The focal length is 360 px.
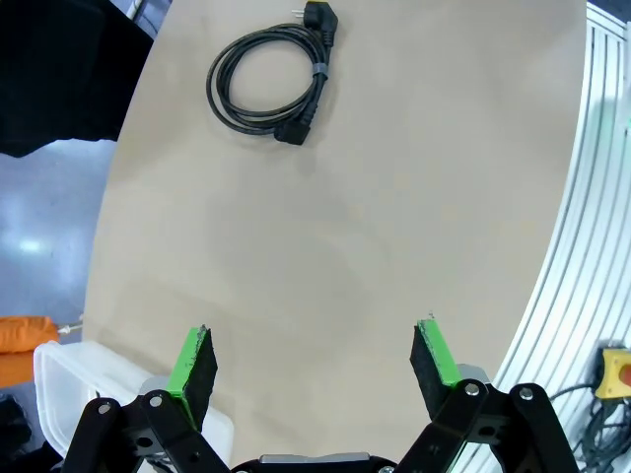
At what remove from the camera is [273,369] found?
0.430 m

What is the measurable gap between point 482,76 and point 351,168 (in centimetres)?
19.4

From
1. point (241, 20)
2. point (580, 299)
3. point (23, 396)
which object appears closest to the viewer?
point (241, 20)

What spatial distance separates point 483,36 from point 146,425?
47.3 cm

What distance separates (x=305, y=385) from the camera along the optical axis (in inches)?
16.59

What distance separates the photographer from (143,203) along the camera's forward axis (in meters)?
0.465

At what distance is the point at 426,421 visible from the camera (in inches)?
15.28

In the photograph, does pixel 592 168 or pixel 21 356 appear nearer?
pixel 592 168

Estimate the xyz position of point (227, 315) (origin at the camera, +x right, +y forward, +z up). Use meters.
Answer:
(-0.111, 0.441, -0.093)

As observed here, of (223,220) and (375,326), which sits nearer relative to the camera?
(375,326)

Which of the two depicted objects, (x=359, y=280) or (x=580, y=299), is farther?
(x=580, y=299)

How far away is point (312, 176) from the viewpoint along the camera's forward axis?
1.334 feet

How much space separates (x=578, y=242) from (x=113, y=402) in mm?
609

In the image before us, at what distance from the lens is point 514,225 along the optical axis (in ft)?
1.166

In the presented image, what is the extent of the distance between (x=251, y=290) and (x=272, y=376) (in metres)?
0.115

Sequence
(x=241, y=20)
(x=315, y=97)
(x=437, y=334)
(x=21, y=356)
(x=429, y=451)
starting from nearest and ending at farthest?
(x=429, y=451) < (x=437, y=334) < (x=315, y=97) < (x=241, y=20) < (x=21, y=356)

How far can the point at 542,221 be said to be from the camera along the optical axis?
0.347 m

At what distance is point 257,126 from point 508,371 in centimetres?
52.5

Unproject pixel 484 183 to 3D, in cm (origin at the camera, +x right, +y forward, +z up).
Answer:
(18.8, 36.1, 6.5)

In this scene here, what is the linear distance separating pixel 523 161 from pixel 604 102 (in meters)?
0.307

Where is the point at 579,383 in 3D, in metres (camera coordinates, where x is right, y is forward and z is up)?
(0.460, 0.463, -0.245)

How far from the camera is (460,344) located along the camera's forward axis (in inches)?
14.78

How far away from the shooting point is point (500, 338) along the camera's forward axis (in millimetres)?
364
